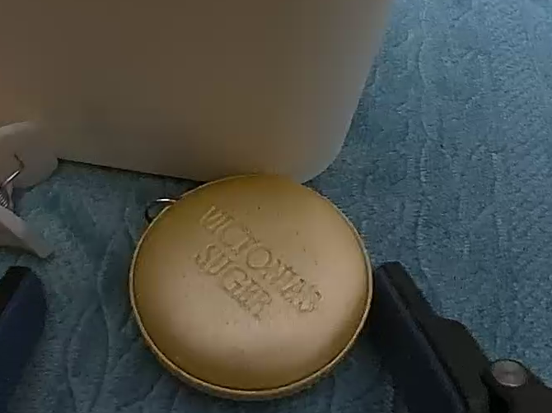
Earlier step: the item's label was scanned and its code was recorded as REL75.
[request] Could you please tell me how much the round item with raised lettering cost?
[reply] The photo can't show that.
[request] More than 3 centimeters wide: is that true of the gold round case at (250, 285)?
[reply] yes
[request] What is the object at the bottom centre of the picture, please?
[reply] A round gold case.
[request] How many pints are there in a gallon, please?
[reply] Eight pints.
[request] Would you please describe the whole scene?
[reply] A round gold case with raised lettering lies on a textured blue cloth. Behind it stands a large, pale, smooth object with a rounded corner. Dark gripper parts show at the lower edges, and a small white item with a metal spring is at the left.
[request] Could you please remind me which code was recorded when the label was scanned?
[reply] The recorded code was REL75.
